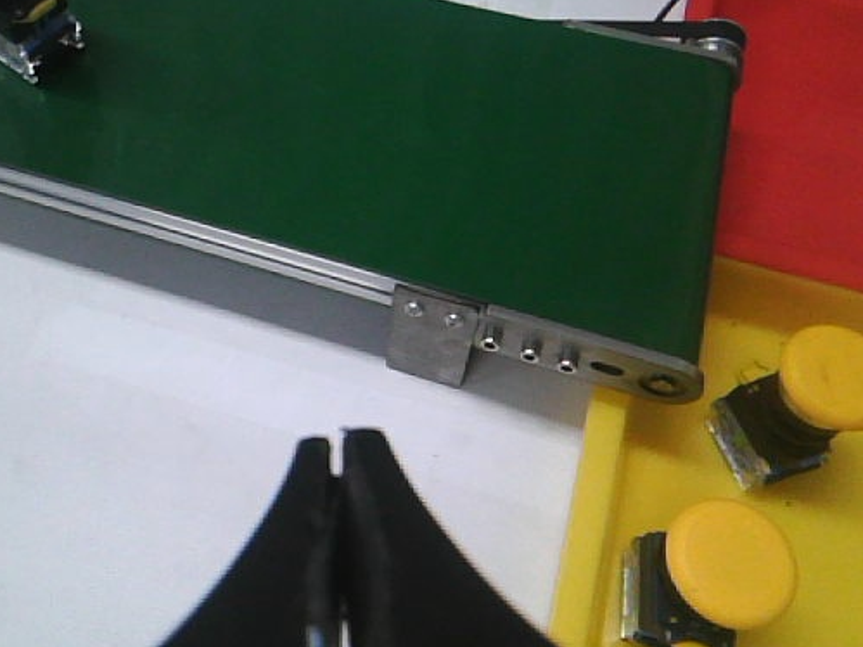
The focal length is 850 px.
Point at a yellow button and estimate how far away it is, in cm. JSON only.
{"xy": [728, 557], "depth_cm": 25.6}
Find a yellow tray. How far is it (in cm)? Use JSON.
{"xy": [652, 462], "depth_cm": 34.9}
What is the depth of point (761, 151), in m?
0.428
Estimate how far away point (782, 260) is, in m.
0.362
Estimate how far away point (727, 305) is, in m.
0.379
